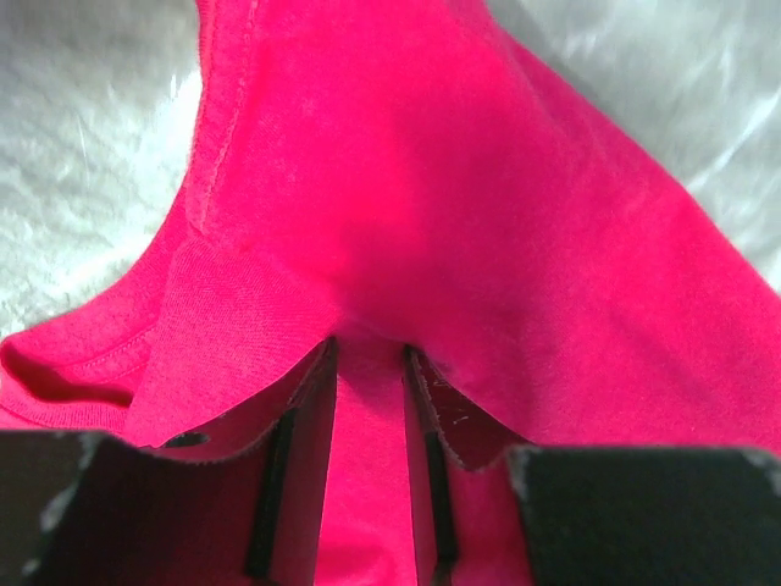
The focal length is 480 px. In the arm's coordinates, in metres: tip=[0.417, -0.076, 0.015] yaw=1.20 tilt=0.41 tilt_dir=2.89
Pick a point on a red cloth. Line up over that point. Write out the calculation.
Red cloth: at (399, 182)
Where the gripper would land: (371, 341)
Offset right in the image ≈ 0.009 m
Offset up in the image ≈ 0.052 m
Image right, in the arm's axes = (cos(yaw), sin(yaw)) = (cos(1.20), sin(1.20)) = (0.362, 0.932)
Image up, in the arm's axes = (-sin(yaw), cos(yaw)) = (-0.932, 0.362)
Move = offset right × image right + offset up × image up = 0.009 × (0.362, 0.932) + 0.052 × (-0.932, 0.362) = (-0.045, 0.027) m
New position = tip + move = (0.417, -0.076) + (-0.045, 0.027) = (0.372, -0.049) m
Length of the move = √((-0.045)² + 0.027²) = 0.052 m
Lined up before the move (within 0.02 m)? 0.052 ≥ 0.02, so no
